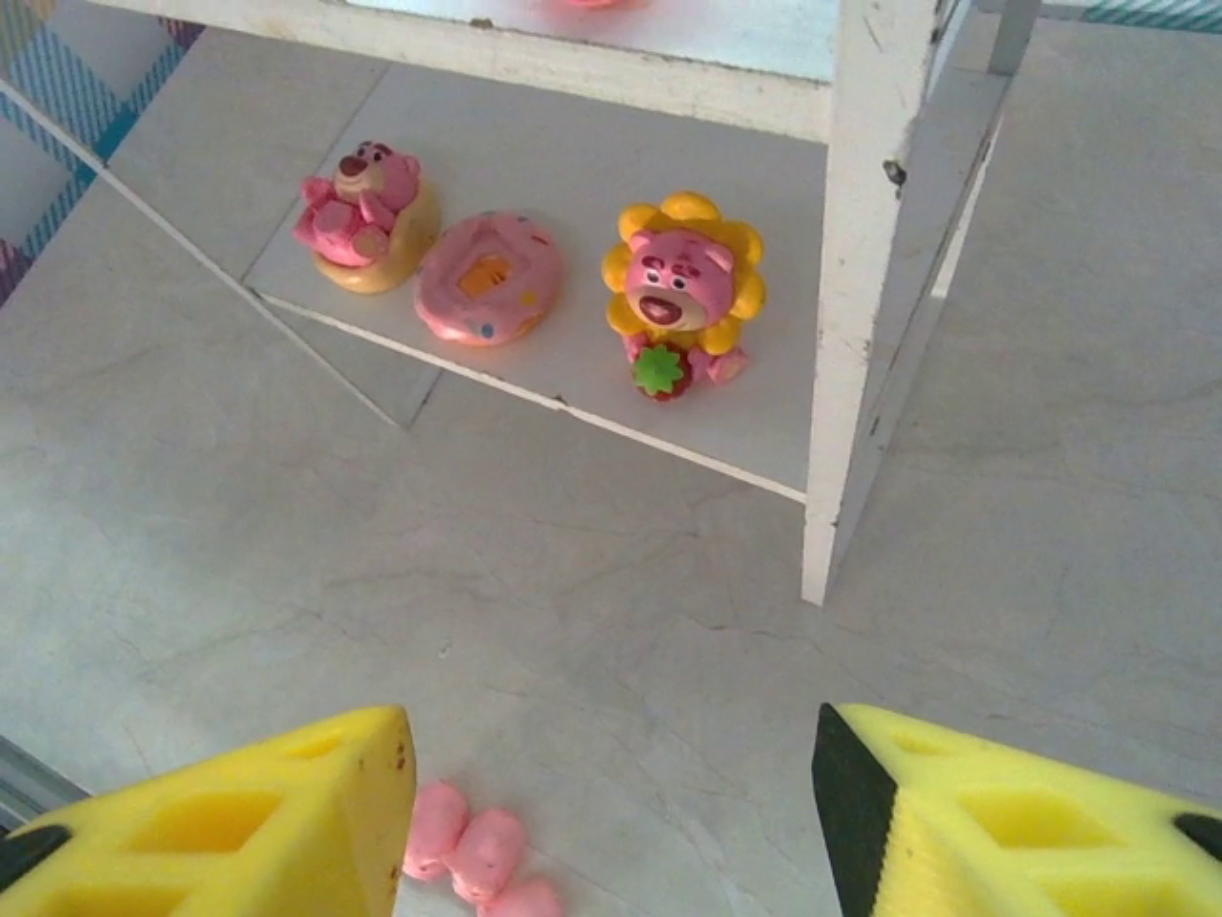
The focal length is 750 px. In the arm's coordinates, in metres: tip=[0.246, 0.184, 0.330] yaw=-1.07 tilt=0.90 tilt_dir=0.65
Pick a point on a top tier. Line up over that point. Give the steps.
Top tier: pixel (728, 62)
Going straight down, the gripper lands at: (730, 784)
Offset right in the picture ~ 0.022 m
Offset up in the picture ~ 0.090 m
Picture right, in the arm's axes = (cos(yaw), sin(yaw)) = (cos(-1.07), sin(-1.07)) = (0.480, -0.877)
Picture up, in the arm's axes = (-sin(yaw), cos(yaw)) = (0.877, 0.480)
Move = offset right * picture right + offset up * picture up = 0.022 * (0.480, -0.877) + 0.090 * (0.877, 0.480) = (0.089, 0.024) m
Target = tip + move = (0.246, 0.184) + (0.089, 0.024) = (0.335, 0.208) m
Distance to move = sqrt(0.089**2 + 0.024**2) = 0.092 m
Already lined up (within 0.02 m)? 0.092 >= 0.02, so no
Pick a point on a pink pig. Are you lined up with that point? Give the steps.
Pink pig: pixel (354, 205)
Going straight down, the gripper lands at: (730, 784)
Offset right in the picture ~ -0.131 m
Offset up in the picture ~ 0.221 m
Picture right, in the arm's axes = (cos(yaw), sin(yaw)) = (cos(-1.07), sin(-1.07)) = (0.480, -0.877)
Picture up, in the arm's axes = (-sin(yaw), cos(yaw)) = (0.877, 0.480)
Move = offset right * picture right + offset up * picture up = -0.131 * (0.480, -0.877) + 0.221 * (0.877, 0.480) = (0.131, 0.221) m
Target = tip + move = (0.246, 0.184) + (0.131, 0.221) = (0.377, 0.405) m
Distance to move = sqrt(0.131**2 + 0.221**2) = 0.257 m
Lined up (within 0.02 m)? 0.257 >= 0.02, so no
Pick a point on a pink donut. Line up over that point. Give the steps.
Pink donut: pixel (489, 276)
Going straight down, the gripper lands at: (730, 784)
Offset right in the picture ~ -0.076 m
Offset up in the picture ~ 0.190 m
Picture right, in the arm's axes = (cos(yaw), sin(yaw)) = (cos(-1.07), sin(-1.07)) = (0.480, -0.877)
Picture up, in the arm's axes = (-sin(yaw), cos(yaw)) = (0.877, 0.480)
Move = offset right * picture right + offset up * picture up = -0.076 * (0.480, -0.877) + 0.190 * (0.877, 0.480) = (0.130, 0.158) m
Target = tip + move = (0.246, 0.184) + (0.130, 0.158) = (0.376, 0.342) m
Distance to move = sqrt(0.130**2 + 0.158**2) = 0.205 m
Already lined up (within 0.02 m)? 0.205 >= 0.02, so no
